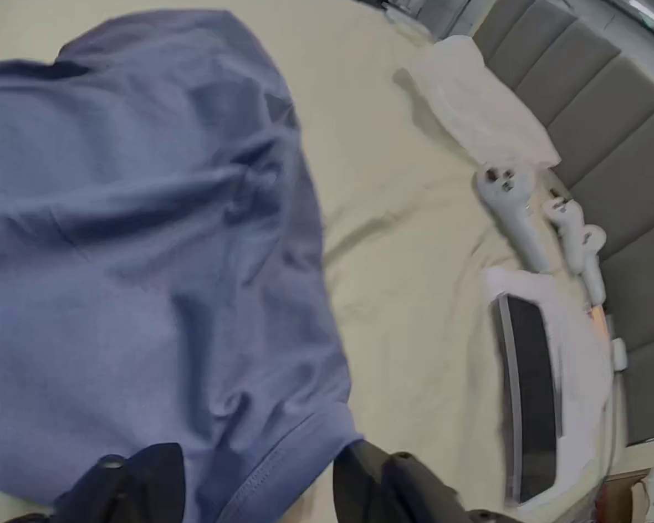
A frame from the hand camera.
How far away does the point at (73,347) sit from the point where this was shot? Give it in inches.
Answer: Estimated at 5.5 in.
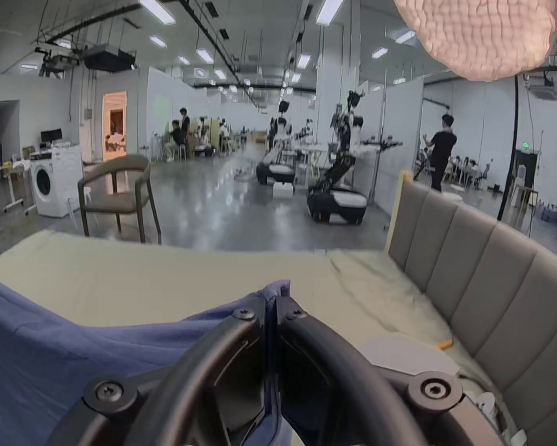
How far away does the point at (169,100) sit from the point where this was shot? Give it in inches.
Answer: Estimated at 246.6 in.
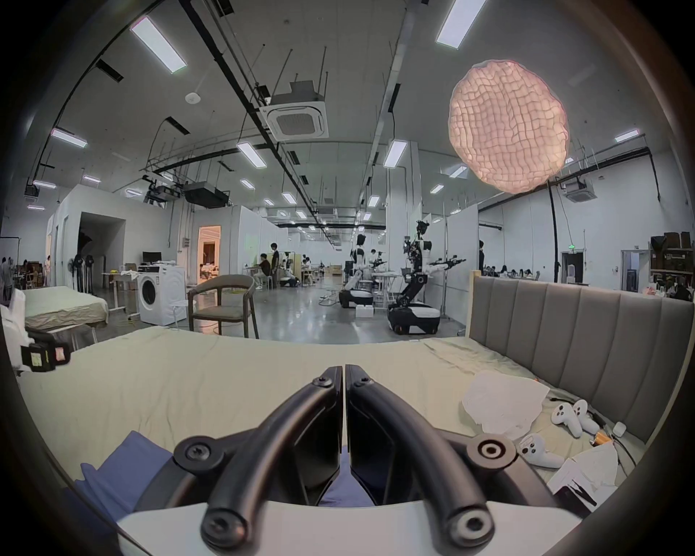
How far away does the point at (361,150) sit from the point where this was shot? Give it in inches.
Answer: Estimated at 240.1 in.
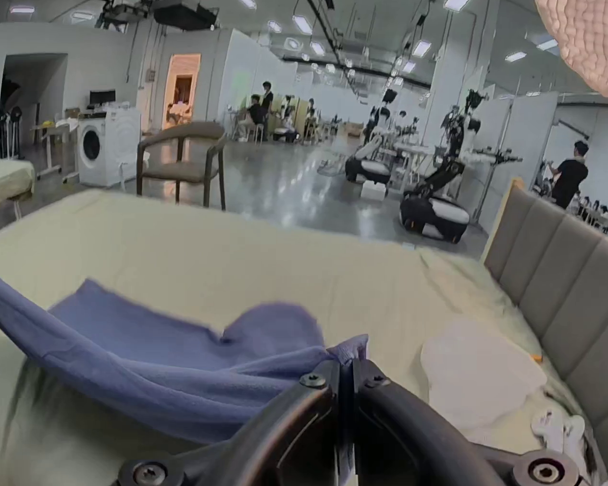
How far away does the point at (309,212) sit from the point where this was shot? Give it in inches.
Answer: Estimated at 105.6 in.
